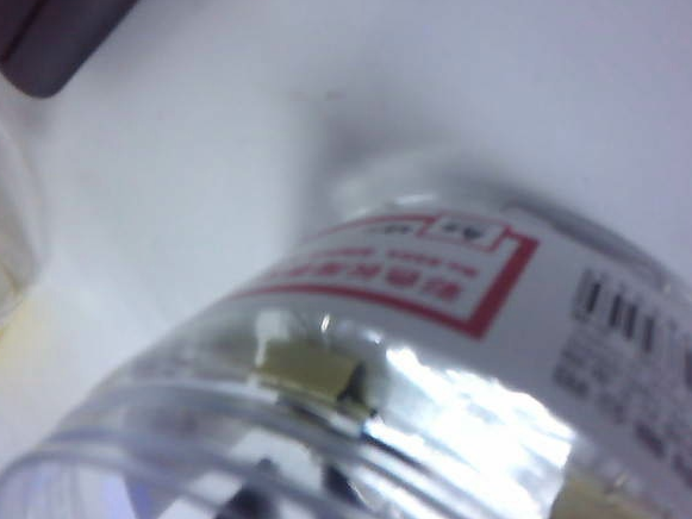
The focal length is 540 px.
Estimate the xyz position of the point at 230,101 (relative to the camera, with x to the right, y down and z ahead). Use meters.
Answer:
(-0.023, -0.031, 0.106)

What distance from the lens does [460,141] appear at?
0.280ft

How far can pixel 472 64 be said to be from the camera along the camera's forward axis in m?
0.080

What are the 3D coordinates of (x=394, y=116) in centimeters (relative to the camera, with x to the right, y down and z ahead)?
(0.8, -2.4, 9.0)

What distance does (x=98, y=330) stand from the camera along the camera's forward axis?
0.170m

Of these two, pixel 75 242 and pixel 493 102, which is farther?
pixel 75 242

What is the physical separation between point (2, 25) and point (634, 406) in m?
0.124

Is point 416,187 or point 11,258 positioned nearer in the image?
point 416,187

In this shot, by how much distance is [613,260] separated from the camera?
8.2cm

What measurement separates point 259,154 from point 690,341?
8.1 cm

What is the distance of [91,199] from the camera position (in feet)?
0.471

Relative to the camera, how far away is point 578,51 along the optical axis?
0.072m

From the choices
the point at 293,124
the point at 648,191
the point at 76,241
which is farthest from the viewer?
the point at 76,241

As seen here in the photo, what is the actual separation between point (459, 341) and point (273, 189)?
5.3 cm

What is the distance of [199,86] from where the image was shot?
0.109 m

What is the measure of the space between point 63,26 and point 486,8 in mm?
74

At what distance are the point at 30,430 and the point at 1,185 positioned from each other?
12.9 cm

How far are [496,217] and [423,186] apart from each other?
13 millimetres

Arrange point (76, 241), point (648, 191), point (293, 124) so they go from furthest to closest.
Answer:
point (76, 241) > point (293, 124) > point (648, 191)

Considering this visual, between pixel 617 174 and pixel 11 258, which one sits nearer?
pixel 617 174

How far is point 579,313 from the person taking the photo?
0.078m

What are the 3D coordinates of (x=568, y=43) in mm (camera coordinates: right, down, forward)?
(30, -29, 72)

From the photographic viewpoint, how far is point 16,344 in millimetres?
206
